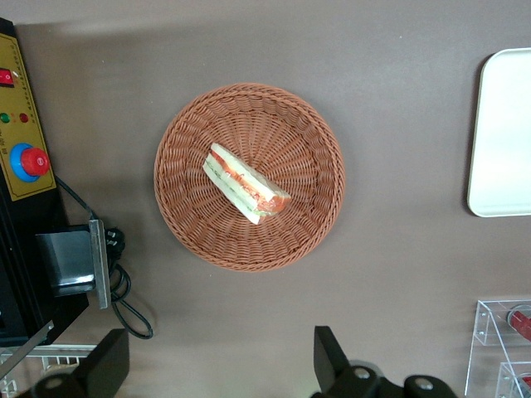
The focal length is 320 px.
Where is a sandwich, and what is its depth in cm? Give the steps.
Pixel: (245, 185)
Endpoints: (229, 200), (252, 169)
Size in pixels = √((252 − 229)² + (200 − 169)²) = 39 px
Actual size ≈ 5.5 cm
Depth = focal length × actual size ÷ size in pixels = 320 × 5.5 ÷ 39 = 45.1 cm
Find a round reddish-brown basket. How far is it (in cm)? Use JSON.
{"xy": [192, 208], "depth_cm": 54.8}
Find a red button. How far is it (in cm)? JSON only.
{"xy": [25, 158], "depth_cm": 46.5}
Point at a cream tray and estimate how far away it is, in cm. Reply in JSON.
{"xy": [502, 133], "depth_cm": 51.8}
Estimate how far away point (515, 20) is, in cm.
47.9
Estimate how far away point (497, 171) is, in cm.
53.3
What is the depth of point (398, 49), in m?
0.49
